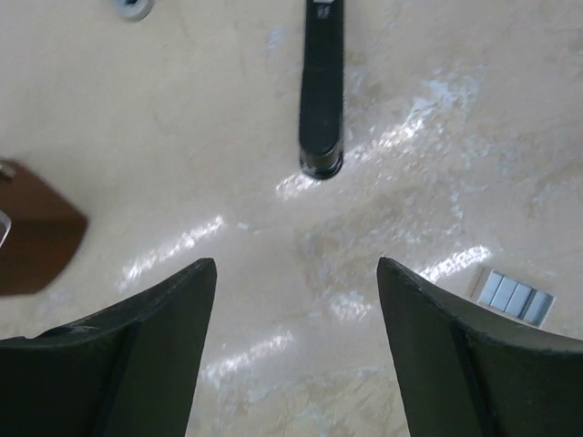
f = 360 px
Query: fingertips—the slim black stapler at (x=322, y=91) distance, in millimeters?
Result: 140 mm.
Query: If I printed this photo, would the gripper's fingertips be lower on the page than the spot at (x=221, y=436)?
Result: No.
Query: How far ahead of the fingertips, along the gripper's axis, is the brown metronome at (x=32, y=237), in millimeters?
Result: 89 mm.
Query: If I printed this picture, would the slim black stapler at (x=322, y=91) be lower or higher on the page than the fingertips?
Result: Higher.
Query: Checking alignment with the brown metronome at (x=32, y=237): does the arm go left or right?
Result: Left.
